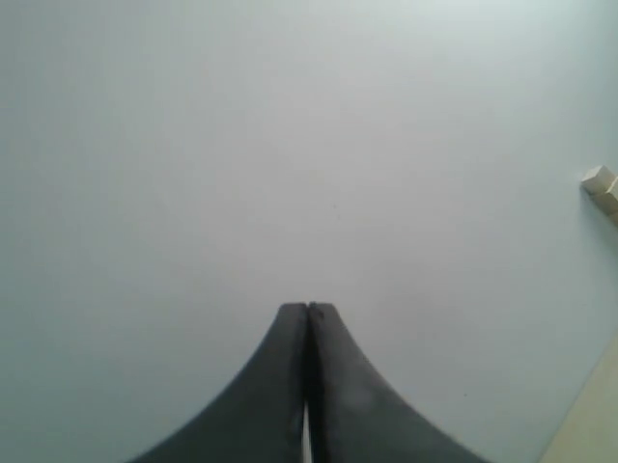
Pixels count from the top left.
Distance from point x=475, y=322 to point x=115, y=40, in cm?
About 81.2cm apart.
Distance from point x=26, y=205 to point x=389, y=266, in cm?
About 59.0cm apart.
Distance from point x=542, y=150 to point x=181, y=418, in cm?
About 86.3cm apart.
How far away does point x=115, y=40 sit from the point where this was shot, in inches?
Roughly 33.0in.
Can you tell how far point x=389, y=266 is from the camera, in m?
Approximately 0.841m.
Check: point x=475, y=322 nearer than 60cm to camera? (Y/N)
N
